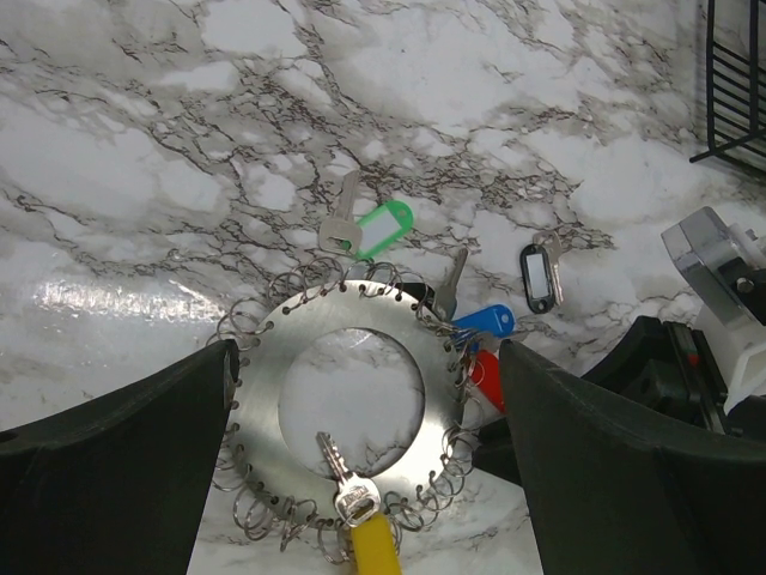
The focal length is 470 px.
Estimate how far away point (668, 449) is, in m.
0.07
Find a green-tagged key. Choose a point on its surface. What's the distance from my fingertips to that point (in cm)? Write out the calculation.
Where the fingertips would meet: at (366, 352), depth ≈ 14.9 cm
Green-tagged key: at (391, 218), depth ≈ 28.8 cm
Ahead = object depth − fingertip depth = 28.8 − 14.9 = 13.9 cm
Right of the fingertips ≈ 1.0 cm
Down from the fingertips ≈ -6.4 cm
Total distance = √(ahead² + right² + down²) = √(13.9² + 1.0² + (-6.4)²) = 15.3 cm
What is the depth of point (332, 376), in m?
0.27
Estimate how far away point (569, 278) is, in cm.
33.8
